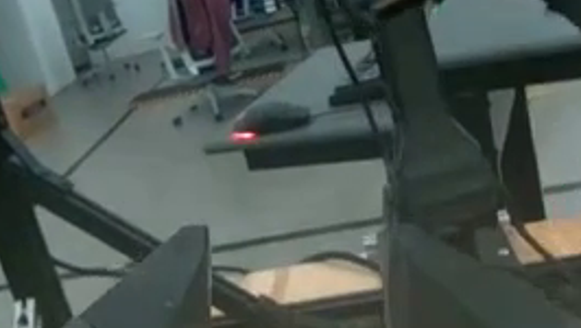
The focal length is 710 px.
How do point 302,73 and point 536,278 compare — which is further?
point 302,73

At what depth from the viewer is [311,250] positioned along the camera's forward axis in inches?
109.07

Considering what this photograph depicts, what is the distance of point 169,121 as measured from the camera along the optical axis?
5.106 m

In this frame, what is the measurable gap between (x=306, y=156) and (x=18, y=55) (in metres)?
5.394

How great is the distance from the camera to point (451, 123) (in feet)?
1.852

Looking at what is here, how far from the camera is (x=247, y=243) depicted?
2955 mm

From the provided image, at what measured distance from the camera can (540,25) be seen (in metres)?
0.952

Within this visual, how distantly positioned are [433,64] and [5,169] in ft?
1.184

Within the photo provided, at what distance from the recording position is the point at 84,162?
4.713 m

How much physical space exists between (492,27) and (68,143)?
4509 millimetres

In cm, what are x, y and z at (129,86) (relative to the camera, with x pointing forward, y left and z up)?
(617.6, 143.3, 69.2)

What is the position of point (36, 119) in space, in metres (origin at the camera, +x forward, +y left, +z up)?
(5.865, 2.168, 0.383)

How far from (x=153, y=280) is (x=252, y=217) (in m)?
3.110

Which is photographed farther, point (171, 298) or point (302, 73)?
point (302, 73)

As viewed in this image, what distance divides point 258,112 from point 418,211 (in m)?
0.581

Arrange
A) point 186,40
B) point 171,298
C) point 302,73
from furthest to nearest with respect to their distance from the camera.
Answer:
1. point 186,40
2. point 302,73
3. point 171,298

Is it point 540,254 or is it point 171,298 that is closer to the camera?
point 171,298

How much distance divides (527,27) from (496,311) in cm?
94.8

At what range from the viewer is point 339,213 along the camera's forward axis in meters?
3.025

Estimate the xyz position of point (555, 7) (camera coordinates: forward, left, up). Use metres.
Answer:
(0.272, -0.100, 0.059)

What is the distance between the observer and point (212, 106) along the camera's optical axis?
5.128 metres

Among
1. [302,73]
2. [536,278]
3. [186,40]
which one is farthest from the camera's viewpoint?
[186,40]

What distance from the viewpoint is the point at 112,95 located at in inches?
237.15
